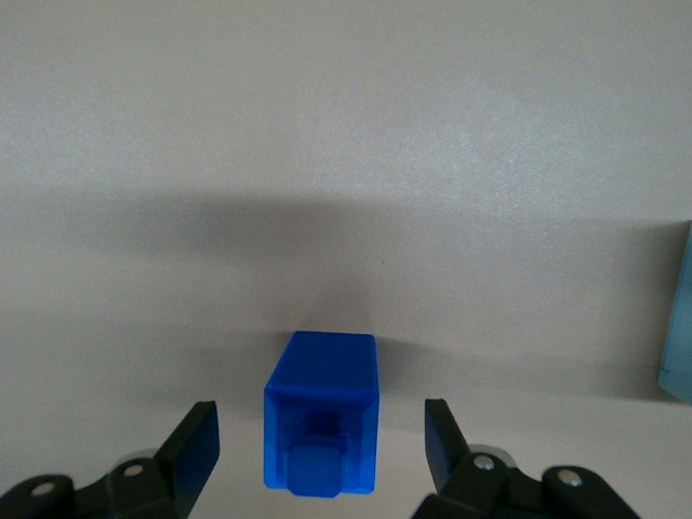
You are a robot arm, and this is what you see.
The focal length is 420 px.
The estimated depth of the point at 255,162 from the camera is 8.6 inches.
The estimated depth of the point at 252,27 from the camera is 8.2 inches.
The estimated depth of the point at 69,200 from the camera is 8.9 inches.
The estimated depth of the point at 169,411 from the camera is 9.5 inches.
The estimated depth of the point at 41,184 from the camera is 8.9 inches.
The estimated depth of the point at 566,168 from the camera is 8.4 inches.
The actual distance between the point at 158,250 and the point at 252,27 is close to 5.0 inches.
